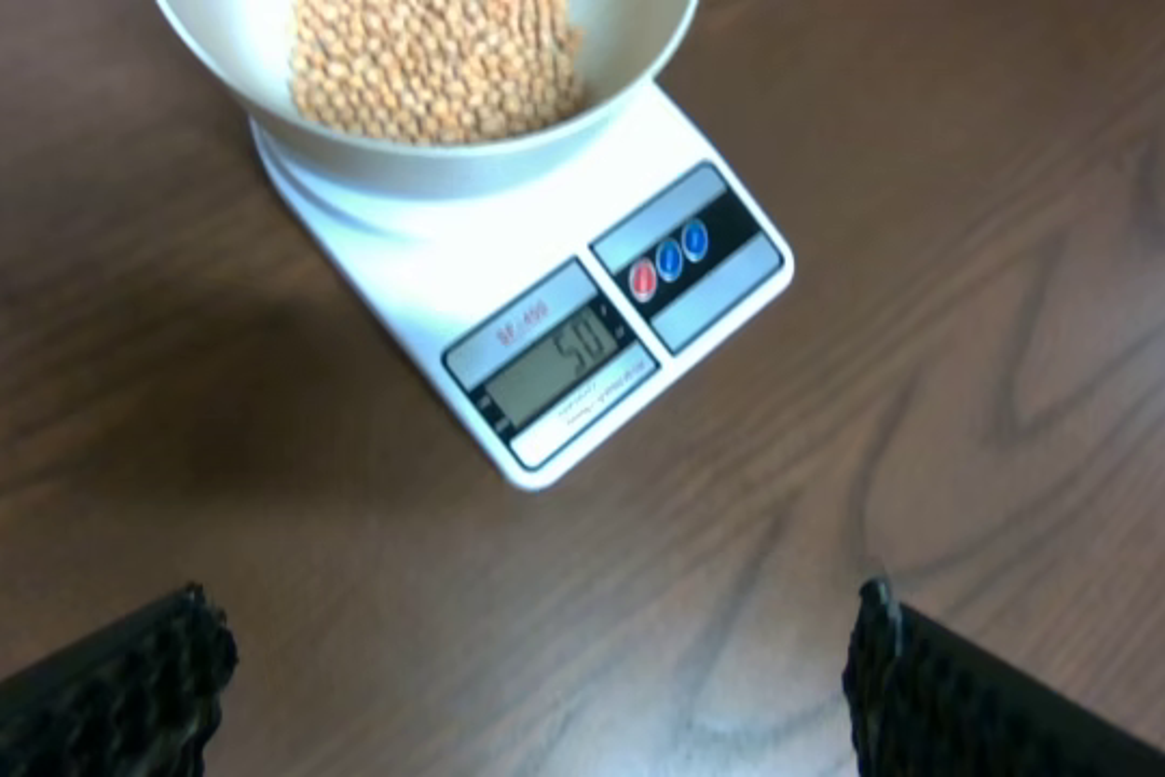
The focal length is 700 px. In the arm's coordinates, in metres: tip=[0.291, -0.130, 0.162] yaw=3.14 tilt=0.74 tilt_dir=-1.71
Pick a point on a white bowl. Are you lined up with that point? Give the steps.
White bowl: at (484, 162)
Going straight down, the gripper lands at: (484, 606)
Offset right in the image ≈ -0.007 m
Offset up in the image ≈ 0.120 m
Image right, in the arm's axes = (cos(yaw), sin(yaw)) = (cos(3.14), sin(3.14)) = (-1.000, 0.002)
Image up, in the arm's axes = (-sin(yaw), cos(yaw)) = (-0.002, -1.000)
Move = offset right * image right + offset up * image up = -0.007 * (-1.000, 0.002) + 0.120 * (-0.002, -1.000) = (0.007, -0.120) m
Goal = tip + move = (0.291, -0.130) + (0.007, -0.120) = (0.298, -0.250) m
Distance to move = sqrt(0.007^2 + (-0.120)^2) = 0.120 m
Lined up (within 0.02 m)? 0.120 >= 0.02, so no
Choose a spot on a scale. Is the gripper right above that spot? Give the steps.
Scale: at (555, 290)
Going straight down, the gripper lands at: (484, 606)
Offset right in the image ≈ 0.023 m
Offset up in the image ≈ 0.117 m
Image right, in the arm's axes = (cos(yaw), sin(yaw)) = (cos(3.14), sin(3.14)) = (-1.000, 0.002)
Image up, in the arm's axes = (-sin(yaw), cos(yaw)) = (-0.002, -1.000)
Move = offset right * image right + offset up * image up = 0.023 * (-1.000, 0.002) + 0.117 * (-0.002, -1.000) = (-0.023, -0.117) m
Goal = tip + move = (0.291, -0.130) + (-0.023, -0.117) = (0.268, -0.247) m
Distance to move = sqrt((-0.023)^2 + (-0.117)^2) = 0.119 m
Lined up (within 0.02 m)? 0.119 >= 0.02, so no
